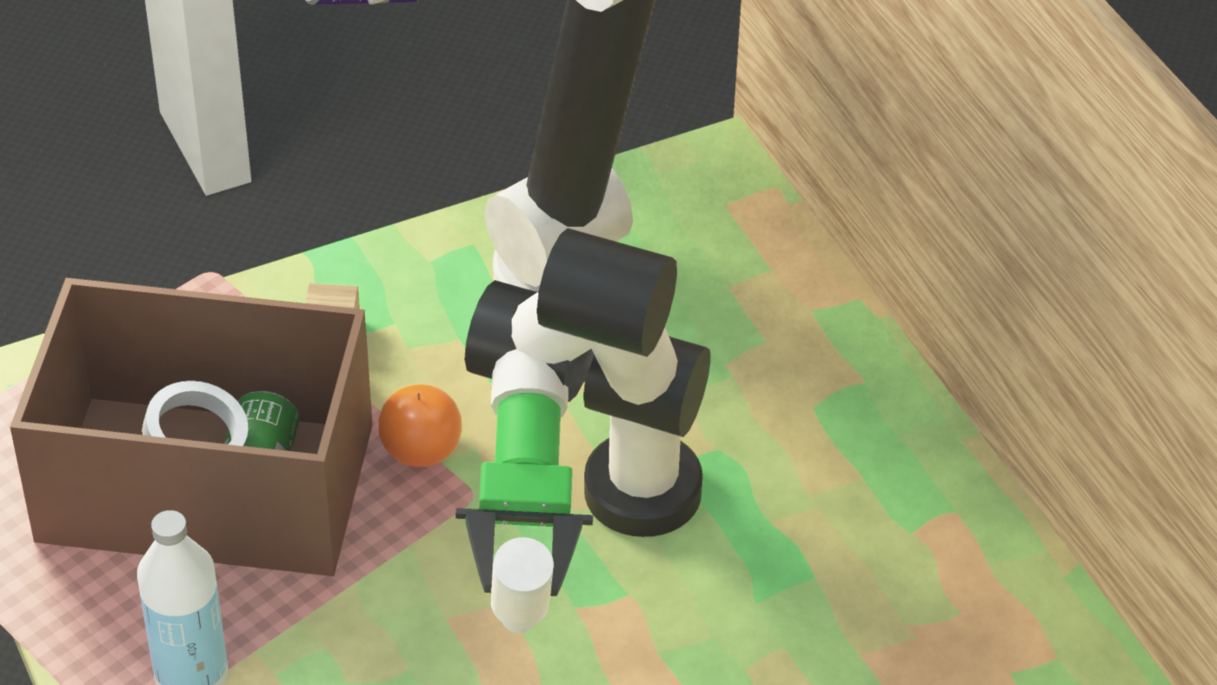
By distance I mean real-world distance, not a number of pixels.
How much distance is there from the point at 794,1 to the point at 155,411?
807 mm

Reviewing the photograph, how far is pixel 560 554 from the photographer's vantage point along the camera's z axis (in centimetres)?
242.8

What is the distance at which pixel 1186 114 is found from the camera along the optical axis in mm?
2293

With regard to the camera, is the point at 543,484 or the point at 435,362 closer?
the point at 543,484

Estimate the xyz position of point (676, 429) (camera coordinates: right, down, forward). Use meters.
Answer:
(0.065, 0.083, 2.626)

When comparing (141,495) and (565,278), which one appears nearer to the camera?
(565,278)

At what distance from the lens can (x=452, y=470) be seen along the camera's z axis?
9.179 feet

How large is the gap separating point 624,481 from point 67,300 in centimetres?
57.6

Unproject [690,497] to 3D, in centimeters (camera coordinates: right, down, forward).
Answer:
(8.1, 15.3, 273.4)

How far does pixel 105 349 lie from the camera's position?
2794mm

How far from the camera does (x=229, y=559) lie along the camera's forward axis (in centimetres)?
270.3

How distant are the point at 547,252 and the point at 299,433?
314 millimetres

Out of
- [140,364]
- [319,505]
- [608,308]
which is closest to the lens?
[608,308]

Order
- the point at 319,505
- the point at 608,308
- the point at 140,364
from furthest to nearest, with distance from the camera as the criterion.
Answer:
the point at 140,364
the point at 319,505
the point at 608,308

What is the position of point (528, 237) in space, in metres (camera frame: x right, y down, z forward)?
(-0.082, -0.108, 2.866)

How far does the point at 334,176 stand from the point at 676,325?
5.202 feet

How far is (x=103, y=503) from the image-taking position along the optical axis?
2.666m

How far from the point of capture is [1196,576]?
2.519 m

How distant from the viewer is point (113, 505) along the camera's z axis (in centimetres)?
266.6

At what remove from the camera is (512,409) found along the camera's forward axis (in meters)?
2.482

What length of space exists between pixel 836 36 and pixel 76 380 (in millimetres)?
852

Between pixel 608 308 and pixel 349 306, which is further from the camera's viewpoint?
pixel 349 306

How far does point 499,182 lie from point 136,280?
1.959ft
